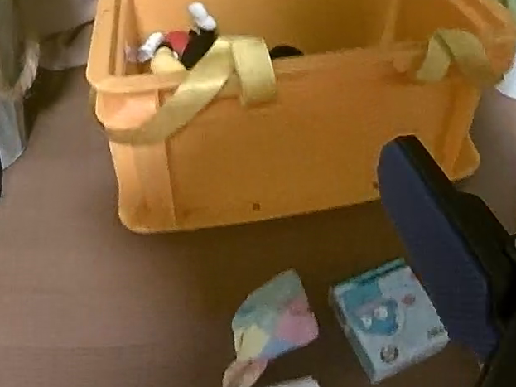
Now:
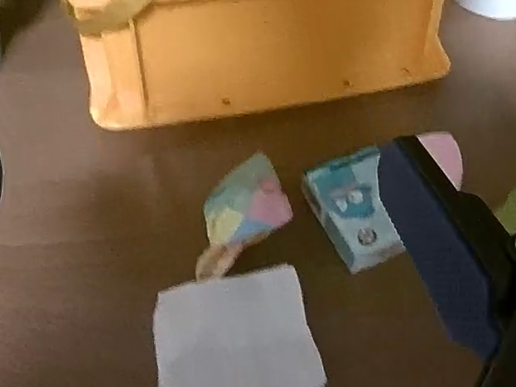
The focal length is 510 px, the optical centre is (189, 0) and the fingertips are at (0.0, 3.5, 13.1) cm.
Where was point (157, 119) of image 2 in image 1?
[187, 224]
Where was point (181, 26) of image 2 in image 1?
[214, 141]
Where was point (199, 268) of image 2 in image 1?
[225, 380]
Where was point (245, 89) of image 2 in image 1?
[276, 195]
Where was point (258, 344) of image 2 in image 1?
out of view
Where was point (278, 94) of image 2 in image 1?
[309, 199]
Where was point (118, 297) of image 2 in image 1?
out of view
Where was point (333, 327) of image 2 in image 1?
out of view
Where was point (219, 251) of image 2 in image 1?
[246, 365]
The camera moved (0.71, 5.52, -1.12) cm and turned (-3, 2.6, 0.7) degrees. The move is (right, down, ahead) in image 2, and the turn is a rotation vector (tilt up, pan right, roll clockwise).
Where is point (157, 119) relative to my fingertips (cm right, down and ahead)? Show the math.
Same point in image 1: (187, 224)
Lens distortion: too large to triangulate
Depth ~ 35.4 cm
Right of the camera ~ -2.3 cm
Down from the camera ~ 8.5 cm
From the fingertips = (right, down, depth) - fingertips = (-2.3, 8.5, 35.4) - (0.0, 3.5, 13.1) = (-2.3, 5.0, 22.3) cm
If I closed now, would that point be between the fingertips? no
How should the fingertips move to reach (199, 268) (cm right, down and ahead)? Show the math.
Same point in image 1: (225, 380)
Lens distortion: too large to triangulate
Depth ~ 25.3 cm
Right of the camera ~ 0.5 cm
Down from the camera ~ 14.8 cm
From the fingertips = (right, down, depth) - fingertips = (0.5, 14.8, 25.3) - (0.0, 3.5, 13.1) = (0.5, 11.3, 12.2) cm
If I closed now, would that point be between the fingertips? no
